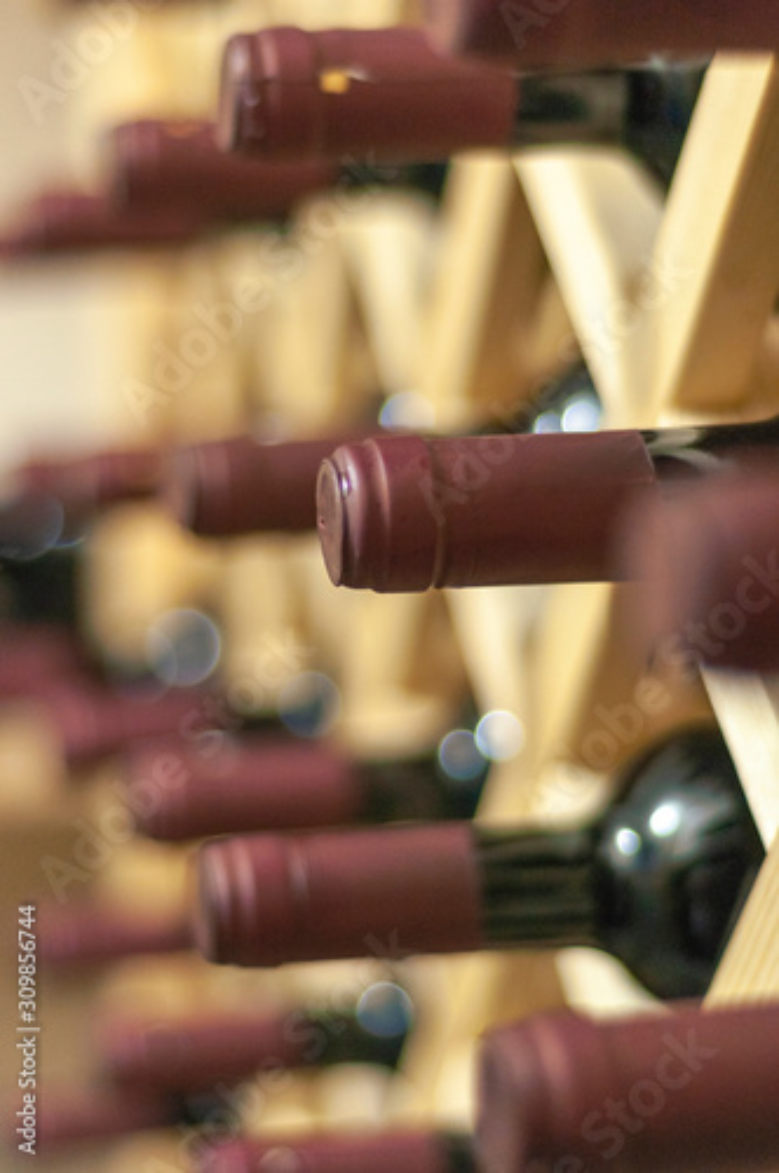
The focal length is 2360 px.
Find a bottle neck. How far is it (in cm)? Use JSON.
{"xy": [613, 111], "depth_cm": 55.1}
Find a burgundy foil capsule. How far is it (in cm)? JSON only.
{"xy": [477, 510], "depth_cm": 42.2}
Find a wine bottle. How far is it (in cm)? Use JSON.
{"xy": [505, 880], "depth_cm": 52.6}
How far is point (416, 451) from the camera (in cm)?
42.6
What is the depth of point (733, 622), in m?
0.373
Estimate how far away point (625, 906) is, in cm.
54.2
